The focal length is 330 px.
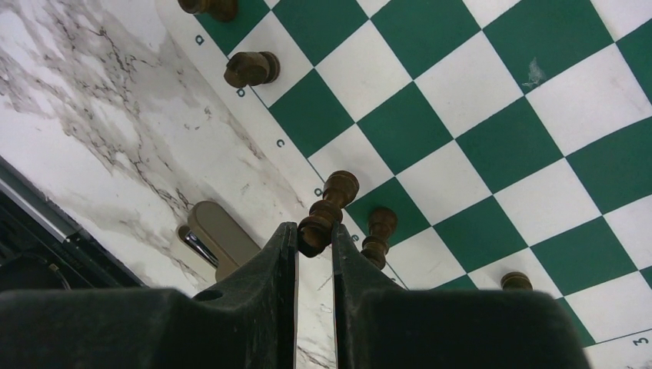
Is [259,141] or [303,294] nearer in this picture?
[259,141]

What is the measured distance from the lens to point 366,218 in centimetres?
20.3

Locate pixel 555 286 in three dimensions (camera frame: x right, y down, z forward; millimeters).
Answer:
(128, 56, 186)

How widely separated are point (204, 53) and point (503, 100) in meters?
0.164

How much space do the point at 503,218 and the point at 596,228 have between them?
0.144 ft

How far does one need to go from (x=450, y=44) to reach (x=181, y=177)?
0.613ft

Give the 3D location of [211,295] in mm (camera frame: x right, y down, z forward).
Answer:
(-24, 22, 69)

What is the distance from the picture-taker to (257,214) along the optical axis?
0.225 m

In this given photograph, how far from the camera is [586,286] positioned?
0.596 ft

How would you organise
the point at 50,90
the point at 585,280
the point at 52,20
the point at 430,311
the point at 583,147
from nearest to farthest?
1. the point at 430,311
2. the point at 583,147
3. the point at 585,280
4. the point at 52,20
5. the point at 50,90

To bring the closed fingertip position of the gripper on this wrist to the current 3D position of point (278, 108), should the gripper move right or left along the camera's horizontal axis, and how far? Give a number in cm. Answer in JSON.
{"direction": "left", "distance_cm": 2.3}

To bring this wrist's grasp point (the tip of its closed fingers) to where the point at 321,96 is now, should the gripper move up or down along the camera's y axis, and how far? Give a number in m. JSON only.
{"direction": "up", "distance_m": 0.069}

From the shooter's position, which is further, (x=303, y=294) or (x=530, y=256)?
(x=303, y=294)

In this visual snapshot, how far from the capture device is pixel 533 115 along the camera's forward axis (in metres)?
0.159

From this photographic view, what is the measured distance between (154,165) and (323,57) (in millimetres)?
145

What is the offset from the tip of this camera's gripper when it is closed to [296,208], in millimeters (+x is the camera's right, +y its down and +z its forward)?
(-15, -5, 66)

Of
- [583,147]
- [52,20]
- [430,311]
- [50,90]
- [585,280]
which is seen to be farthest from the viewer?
[50,90]

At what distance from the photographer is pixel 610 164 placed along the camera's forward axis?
0.157 meters

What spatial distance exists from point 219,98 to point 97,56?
0.091m

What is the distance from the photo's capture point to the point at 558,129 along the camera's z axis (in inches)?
6.22

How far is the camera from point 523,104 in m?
0.158

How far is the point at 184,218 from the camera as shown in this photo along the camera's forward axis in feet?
0.805

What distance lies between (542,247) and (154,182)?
0.253m

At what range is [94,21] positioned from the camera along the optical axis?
20.6cm

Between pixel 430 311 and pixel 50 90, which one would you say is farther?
pixel 50 90

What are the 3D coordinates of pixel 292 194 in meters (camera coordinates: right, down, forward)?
(-0.022, 0.005, 0.212)

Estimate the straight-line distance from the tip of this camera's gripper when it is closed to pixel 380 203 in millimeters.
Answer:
61
